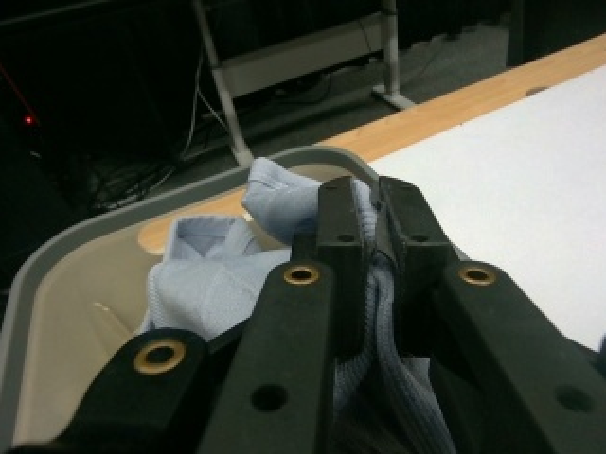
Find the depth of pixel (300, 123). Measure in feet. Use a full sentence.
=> The distance between the camera and pixel (300, 123) comes out to 6.3 feet.
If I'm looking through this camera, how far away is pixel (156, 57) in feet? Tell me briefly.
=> Pixel (156, 57) lies at roughly 4.9 feet from the camera.
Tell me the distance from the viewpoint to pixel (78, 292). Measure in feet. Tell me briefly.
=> In camera coordinates, pixel (78, 292) has a depth of 0.8 feet.
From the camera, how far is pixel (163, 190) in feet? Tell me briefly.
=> The depth of pixel (163, 190) is 5.5 feet.
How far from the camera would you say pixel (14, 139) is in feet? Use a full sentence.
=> From the viewpoint of this photo, pixel (14, 139) is 3.9 feet away.
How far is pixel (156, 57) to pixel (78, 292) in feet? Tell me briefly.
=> Pixel (156, 57) and pixel (78, 292) are 4.8 feet apart.
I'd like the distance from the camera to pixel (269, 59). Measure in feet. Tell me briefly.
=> The z-distance from the camera to pixel (269, 59) is 5.4 feet.
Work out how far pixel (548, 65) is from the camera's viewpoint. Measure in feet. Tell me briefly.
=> The distance between the lens and pixel (548, 65) is 1.8 feet.
